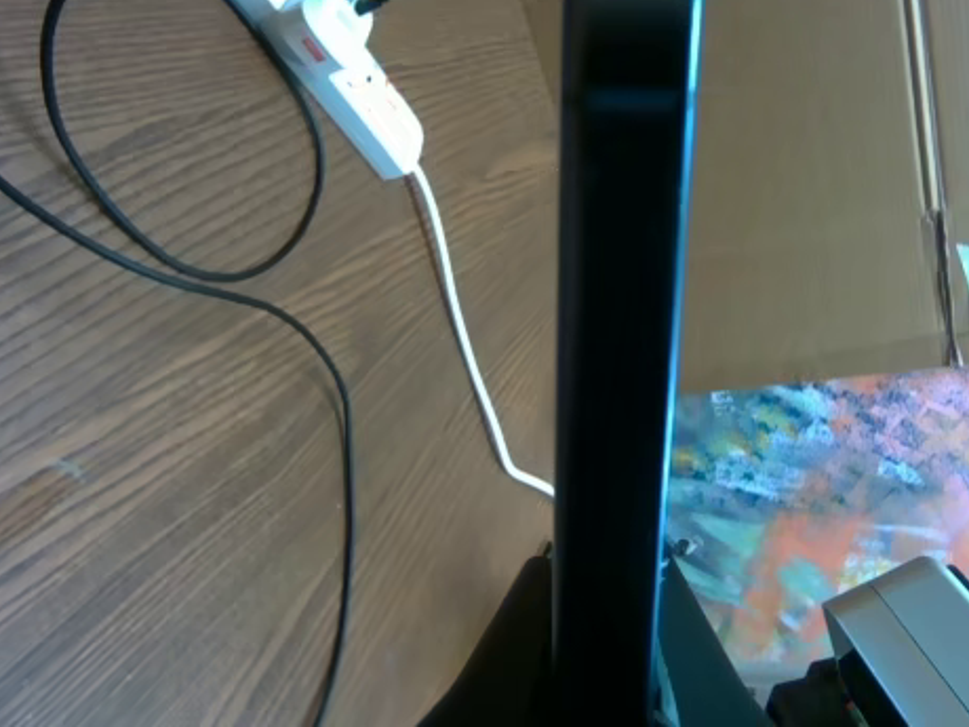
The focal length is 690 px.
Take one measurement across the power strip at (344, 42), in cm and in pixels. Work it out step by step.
True size ≈ 6.6 cm
Edges: (299, 81), (371, 20)
Apparent size = √((371 − 299)² + (81 − 20)²) = 94 px
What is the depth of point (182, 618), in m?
0.355
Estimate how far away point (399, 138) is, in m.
0.542
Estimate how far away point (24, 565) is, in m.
0.295
